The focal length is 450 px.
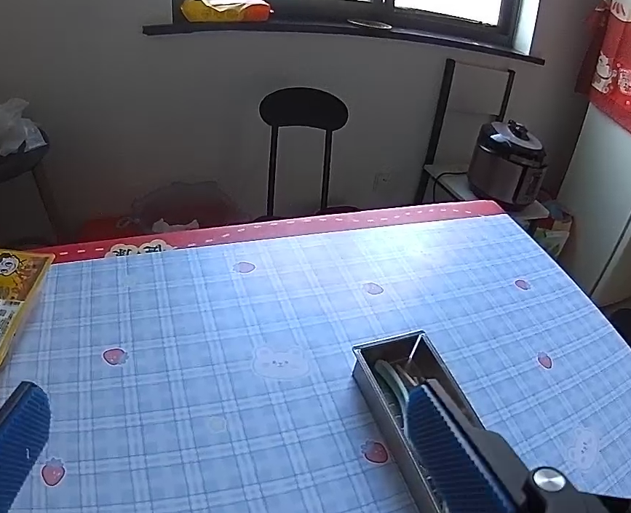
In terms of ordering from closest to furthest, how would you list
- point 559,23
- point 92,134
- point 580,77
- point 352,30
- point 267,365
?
point 267,365 < point 92,134 < point 352,30 < point 559,23 < point 580,77

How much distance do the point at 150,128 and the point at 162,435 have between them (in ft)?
3.446

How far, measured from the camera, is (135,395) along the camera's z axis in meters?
0.432

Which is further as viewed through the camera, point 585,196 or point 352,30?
point 585,196

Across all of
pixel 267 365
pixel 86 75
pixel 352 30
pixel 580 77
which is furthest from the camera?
pixel 580 77

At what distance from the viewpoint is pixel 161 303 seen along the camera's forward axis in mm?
543

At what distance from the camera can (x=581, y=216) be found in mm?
1823

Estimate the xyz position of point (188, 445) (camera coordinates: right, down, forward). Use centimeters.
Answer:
(-11.9, 18.7, 40.0)

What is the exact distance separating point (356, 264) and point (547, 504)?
60.1 centimetres

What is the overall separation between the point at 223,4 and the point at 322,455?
117.7cm

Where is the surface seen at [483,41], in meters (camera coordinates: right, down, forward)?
(0.730, -0.870, 1.611)

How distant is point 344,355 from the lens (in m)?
0.524

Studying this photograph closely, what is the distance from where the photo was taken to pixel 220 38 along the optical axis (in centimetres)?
115.3

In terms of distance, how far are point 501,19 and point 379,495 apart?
188.9 cm

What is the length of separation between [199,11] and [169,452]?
1125 mm

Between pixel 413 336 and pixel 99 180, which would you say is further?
pixel 99 180

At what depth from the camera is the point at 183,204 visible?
1.352 metres

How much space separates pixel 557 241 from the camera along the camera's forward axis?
1.819 meters

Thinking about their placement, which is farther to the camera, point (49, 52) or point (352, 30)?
point (352, 30)

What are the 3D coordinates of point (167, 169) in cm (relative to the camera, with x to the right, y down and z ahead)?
(-45.4, -27.4, 132.7)

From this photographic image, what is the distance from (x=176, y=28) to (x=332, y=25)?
46.9 centimetres

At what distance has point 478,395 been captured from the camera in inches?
19.76

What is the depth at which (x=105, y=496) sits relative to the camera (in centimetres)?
33.6
